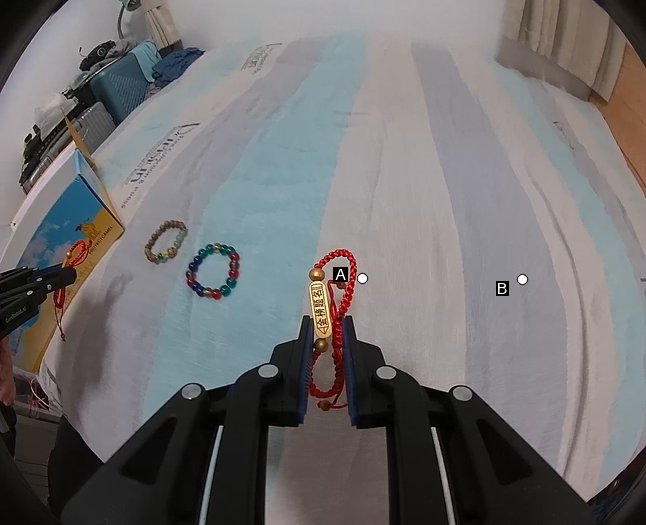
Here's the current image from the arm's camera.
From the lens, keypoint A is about 22.1 centimeters away.
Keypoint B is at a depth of 21.0 centimeters.
